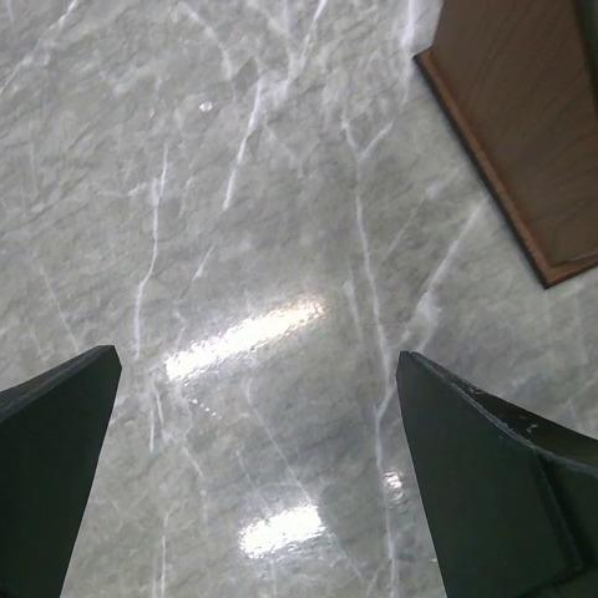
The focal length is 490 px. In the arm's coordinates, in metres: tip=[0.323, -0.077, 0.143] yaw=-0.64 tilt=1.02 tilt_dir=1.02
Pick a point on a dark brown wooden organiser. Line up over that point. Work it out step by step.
Dark brown wooden organiser: at (522, 77)
Spot straight below the gripper: (301, 363)
Offset right in the picture ~ 0.096 m
Offset up in the picture ~ 0.111 m
Picture right, in the arm's axes = (cos(yaw), sin(yaw)) = (cos(-0.64), sin(-0.64)) = (0.802, -0.597)
Picture up, in the arm's axes = (-sin(yaw), cos(yaw)) = (0.597, 0.802)
Move = offset right * picture right + offset up * picture up = 0.096 * (0.802, -0.597) + 0.111 * (0.597, 0.802) = (0.143, 0.032) m
Goal = tip + move = (0.323, -0.077) + (0.143, 0.032) = (0.466, -0.045) m
Distance to move = sqrt(0.143**2 + 0.032**2) = 0.147 m
Already lined up (within 0.02 m)? 0.147 >= 0.02, so no
